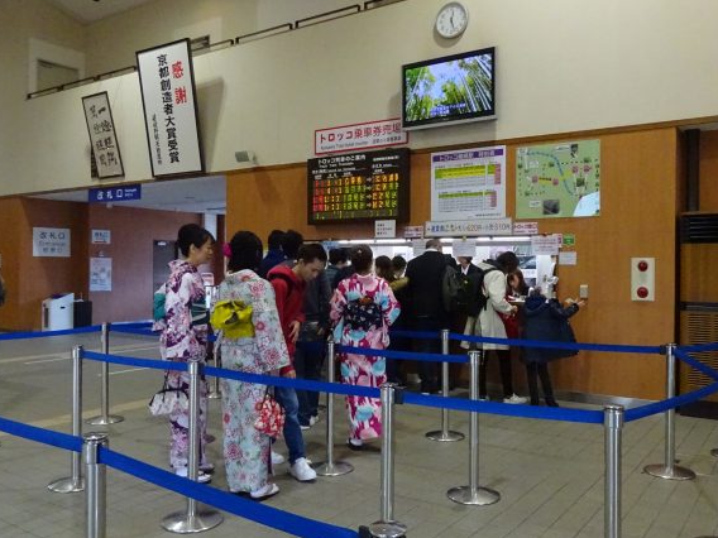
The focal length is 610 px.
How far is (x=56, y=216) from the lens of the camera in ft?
43.6

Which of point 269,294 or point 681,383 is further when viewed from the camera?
point 681,383

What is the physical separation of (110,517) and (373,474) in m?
1.67

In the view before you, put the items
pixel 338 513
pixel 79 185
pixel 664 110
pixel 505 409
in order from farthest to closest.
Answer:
pixel 79 185 → pixel 664 110 → pixel 338 513 → pixel 505 409

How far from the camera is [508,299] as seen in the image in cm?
630

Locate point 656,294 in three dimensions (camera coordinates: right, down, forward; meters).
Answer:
(2.86, 0.25, 5.82)

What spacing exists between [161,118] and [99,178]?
2.25 metres

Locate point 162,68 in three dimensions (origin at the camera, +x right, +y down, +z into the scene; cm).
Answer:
(-307, -313, 968)

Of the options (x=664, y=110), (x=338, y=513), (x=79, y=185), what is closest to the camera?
(x=338, y=513)

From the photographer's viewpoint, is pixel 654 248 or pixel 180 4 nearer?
pixel 654 248

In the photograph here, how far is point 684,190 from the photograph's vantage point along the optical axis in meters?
6.08

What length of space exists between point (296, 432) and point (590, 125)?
4.31 m

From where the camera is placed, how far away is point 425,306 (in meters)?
6.47

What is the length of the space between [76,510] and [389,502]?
1.97 meters

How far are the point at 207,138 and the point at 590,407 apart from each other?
6.78m

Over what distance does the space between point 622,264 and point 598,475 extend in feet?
8.24

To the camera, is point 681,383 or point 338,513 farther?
point 681,383

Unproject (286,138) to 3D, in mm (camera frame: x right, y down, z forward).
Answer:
(-1012, -1828, 8608)

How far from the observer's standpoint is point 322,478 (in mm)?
4143

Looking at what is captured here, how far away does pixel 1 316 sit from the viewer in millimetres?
13058

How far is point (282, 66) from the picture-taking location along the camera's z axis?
28.6 ft

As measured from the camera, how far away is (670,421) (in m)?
4.11

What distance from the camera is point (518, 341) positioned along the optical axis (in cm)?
485
